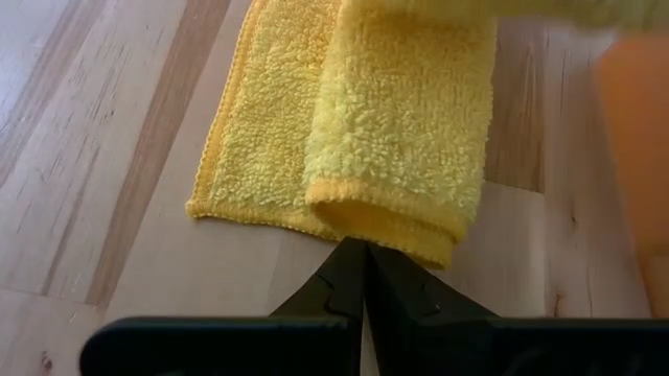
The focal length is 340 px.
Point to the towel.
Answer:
(397, 137)

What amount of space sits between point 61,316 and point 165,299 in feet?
0.080

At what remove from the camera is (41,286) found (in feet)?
0.277

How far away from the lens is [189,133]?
0.102 m

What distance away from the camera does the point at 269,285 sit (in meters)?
0.093

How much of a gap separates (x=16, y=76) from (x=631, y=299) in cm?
19.8

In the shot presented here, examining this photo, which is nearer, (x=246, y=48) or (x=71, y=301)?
(x=71, y=301)

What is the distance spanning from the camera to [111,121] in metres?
0.098

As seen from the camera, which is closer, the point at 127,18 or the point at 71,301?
the point at 71,301

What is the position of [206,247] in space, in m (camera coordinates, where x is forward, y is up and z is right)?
(0.093, -0.015, -0.036)

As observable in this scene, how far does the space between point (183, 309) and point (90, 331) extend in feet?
0.072

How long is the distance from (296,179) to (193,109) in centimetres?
3.8

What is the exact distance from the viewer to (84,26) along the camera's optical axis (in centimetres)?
10.6

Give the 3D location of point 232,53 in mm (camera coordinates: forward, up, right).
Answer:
(111, 45, -34)

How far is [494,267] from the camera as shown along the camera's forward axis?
9.9 cm

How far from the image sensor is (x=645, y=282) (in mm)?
107

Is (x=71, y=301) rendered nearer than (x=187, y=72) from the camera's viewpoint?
Yes

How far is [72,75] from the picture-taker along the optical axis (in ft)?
0.330
